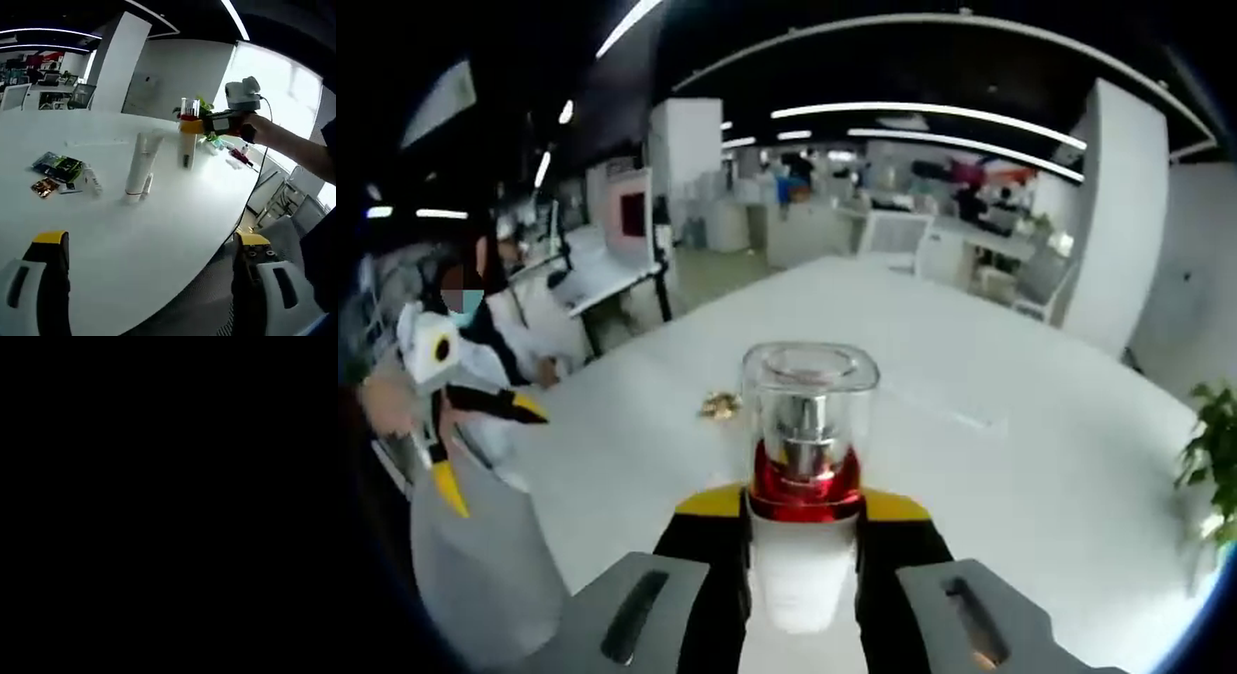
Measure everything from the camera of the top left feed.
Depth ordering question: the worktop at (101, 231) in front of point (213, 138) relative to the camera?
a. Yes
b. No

a.

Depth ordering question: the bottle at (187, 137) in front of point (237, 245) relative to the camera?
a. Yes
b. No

b.

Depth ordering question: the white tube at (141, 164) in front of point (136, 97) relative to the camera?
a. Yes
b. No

a.

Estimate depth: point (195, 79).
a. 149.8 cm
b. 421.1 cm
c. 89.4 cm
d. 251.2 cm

d.

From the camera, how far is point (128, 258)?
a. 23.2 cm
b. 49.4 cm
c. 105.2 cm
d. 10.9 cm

a.

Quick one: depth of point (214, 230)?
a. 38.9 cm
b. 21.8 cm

a.

